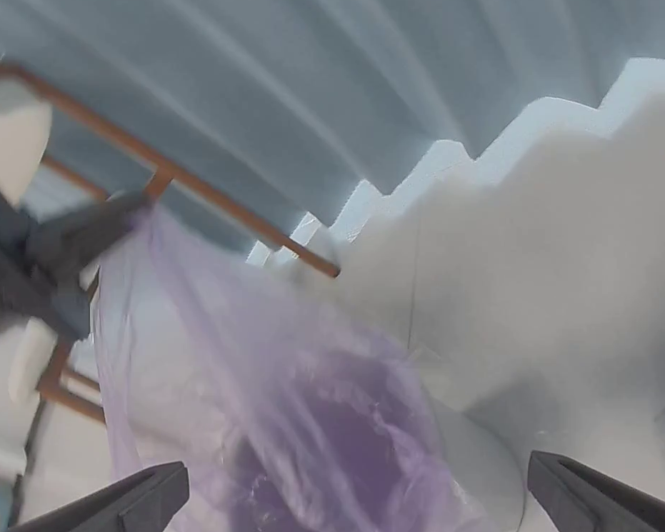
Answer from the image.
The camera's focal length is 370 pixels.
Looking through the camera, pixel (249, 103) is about 65.4cm away.
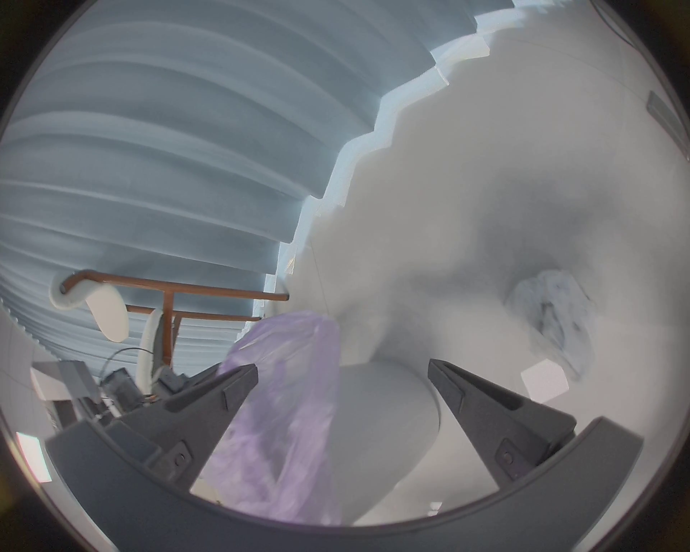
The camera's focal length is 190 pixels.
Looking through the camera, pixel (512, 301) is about 16.8cm away.
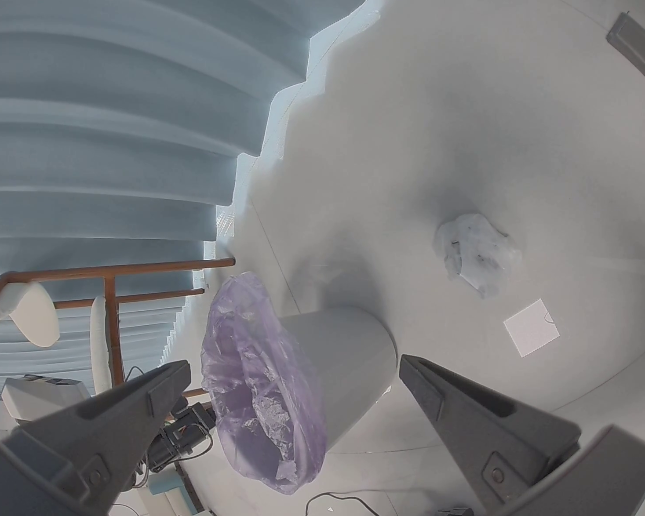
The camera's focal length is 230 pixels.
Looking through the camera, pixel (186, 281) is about 91.8cm away.
